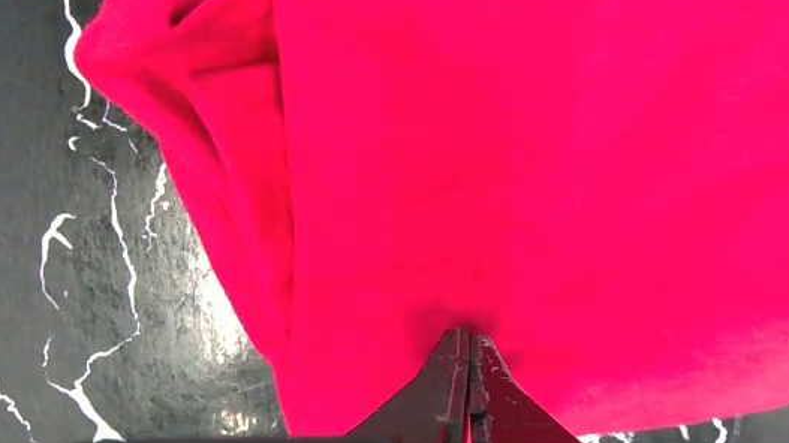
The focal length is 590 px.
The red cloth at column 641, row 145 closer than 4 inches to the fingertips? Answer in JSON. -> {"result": true}
